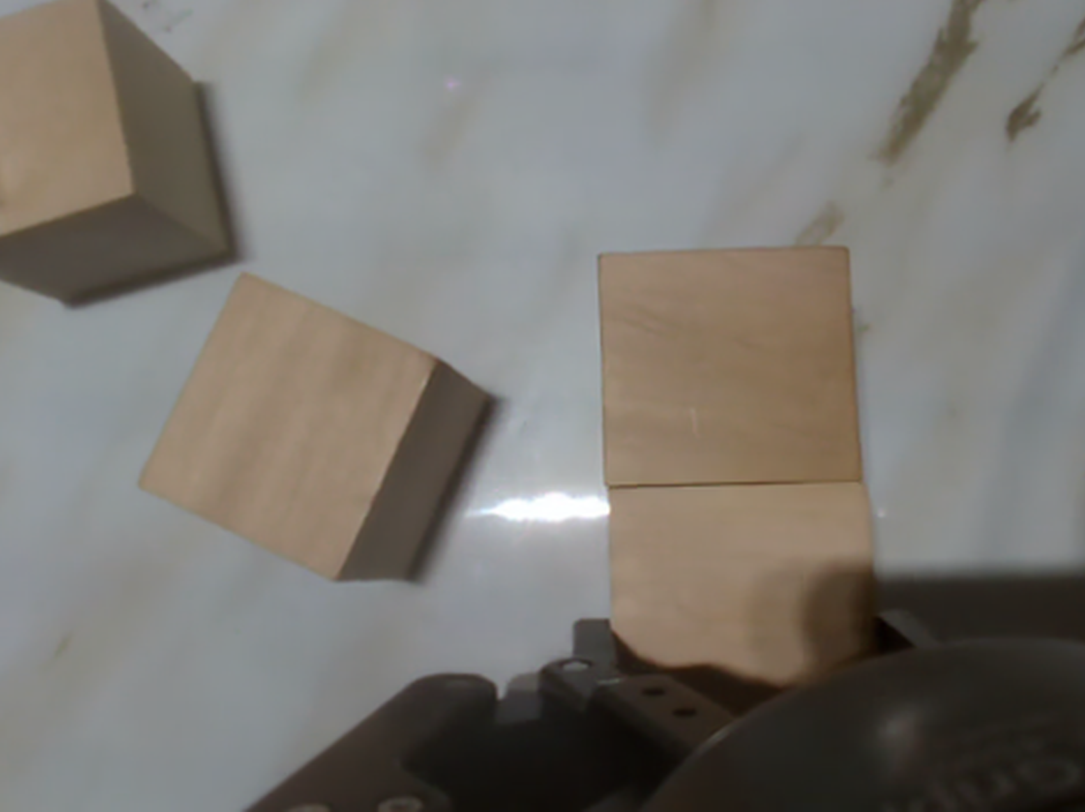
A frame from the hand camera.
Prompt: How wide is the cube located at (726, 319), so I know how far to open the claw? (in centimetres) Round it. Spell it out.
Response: five centimetres

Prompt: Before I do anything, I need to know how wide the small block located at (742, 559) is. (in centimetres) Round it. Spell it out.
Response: five centimetres

